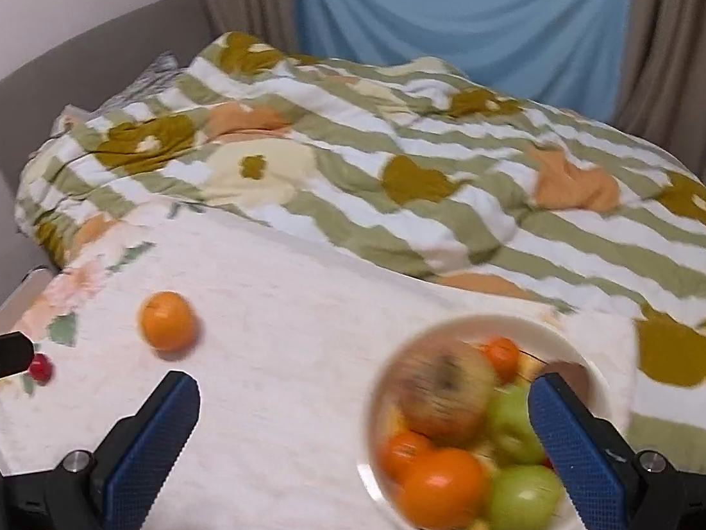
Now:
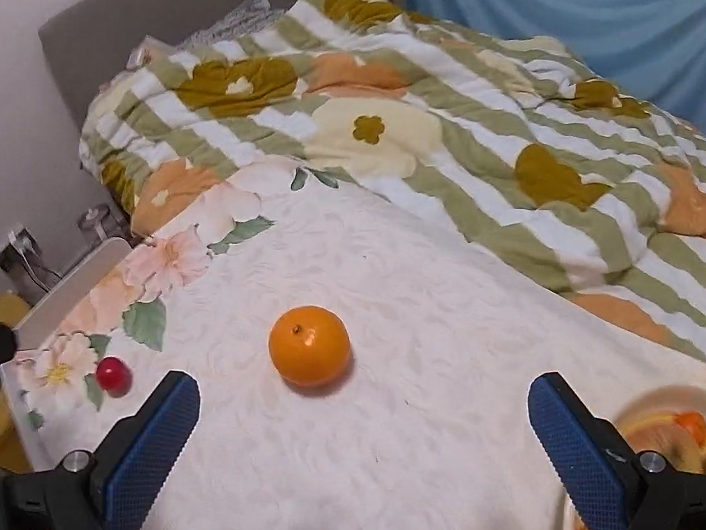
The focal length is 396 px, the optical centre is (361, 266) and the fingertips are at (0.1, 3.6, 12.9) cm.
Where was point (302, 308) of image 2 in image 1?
[173, 301]
